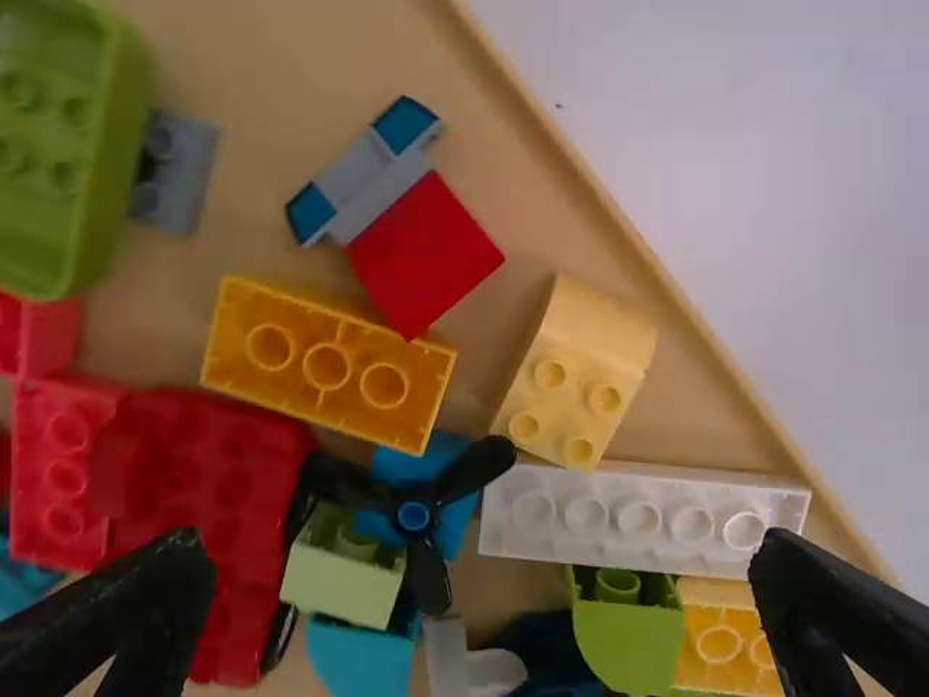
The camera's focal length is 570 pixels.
To slide the long white brick @ x=648, y=513 away from the centre of the photo, which side of it should you push on, left or right?
left

If the image is revealed gradually from the bottom up, which of the flat-faced red block @ x=424, y=254 or the black three-bladed propeller appears first?
the black three-bladed propeller

Is the light green hollow block @ x=54, y=159 the wrong answer to 'which is more to the right in this image, the light green hollow block @ x=54, y=159 or the black three-bladed propeller?'
yes

To decrease the gap between the orange-yellow studded brick @ x=325, y=365 and the light green hollow block @ x=54, y=159 by moving only the orange-yellow studded brick @ x=325, y=365, do I sweep it left or right in the image?
left

If the left side of the image is trimmed away right up to the gripper, is the long white brick @ x=648, y=513 removed?
no

With y measured upward from the image's bottom edge, is the y of the orange-yellow studded brick @ x=325, y=365 less than the y of the long white brick @ x=648, y=513?
no

